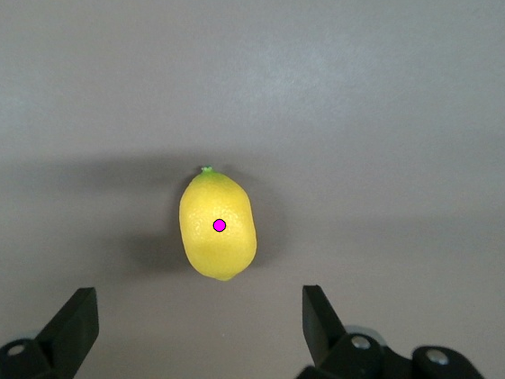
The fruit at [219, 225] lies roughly 9.1 cm from the fingertips.
